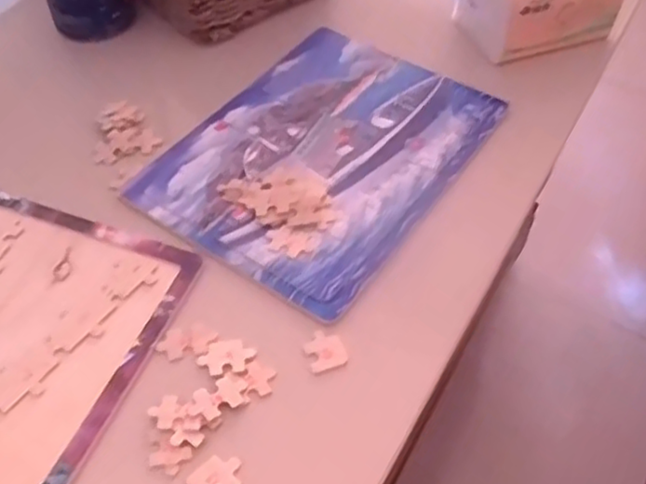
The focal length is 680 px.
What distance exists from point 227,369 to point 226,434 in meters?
0.047

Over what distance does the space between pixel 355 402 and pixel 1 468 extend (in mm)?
227

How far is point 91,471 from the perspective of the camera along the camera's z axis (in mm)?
426

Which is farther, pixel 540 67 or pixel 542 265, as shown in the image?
pixel 542 265

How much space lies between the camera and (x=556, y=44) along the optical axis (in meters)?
0.671

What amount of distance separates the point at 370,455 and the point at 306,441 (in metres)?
0.042

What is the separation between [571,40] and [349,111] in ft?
0.773

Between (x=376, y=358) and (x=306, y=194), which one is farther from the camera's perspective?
(x=306, y=194)

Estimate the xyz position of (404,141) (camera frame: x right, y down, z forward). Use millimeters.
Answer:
(75, -93, 627)

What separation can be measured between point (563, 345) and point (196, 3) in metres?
0.884

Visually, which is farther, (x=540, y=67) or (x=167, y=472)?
(x=540, y=67)

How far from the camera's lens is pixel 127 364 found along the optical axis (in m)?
0.473

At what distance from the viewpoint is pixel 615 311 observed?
1.210 metres

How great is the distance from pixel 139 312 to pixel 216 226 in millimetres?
94

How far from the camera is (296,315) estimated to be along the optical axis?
499 millimetres

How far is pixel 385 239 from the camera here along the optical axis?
0.541 metres

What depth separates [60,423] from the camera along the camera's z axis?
0.444 m

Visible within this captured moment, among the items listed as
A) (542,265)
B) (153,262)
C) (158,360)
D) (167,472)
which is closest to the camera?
(167,472)

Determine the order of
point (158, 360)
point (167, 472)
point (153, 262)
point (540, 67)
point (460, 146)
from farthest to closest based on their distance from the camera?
point (540, 67)
point (460, 146)
point (153, 262)
point (158, 360)
point (167, 472)

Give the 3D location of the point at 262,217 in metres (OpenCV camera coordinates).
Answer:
(-0.049, -0.020, 0.549)

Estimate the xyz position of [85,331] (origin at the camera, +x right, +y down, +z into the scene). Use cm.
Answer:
(-17.0, 6.4, 48.8)

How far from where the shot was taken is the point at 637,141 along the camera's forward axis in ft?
5.780

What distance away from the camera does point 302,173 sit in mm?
579
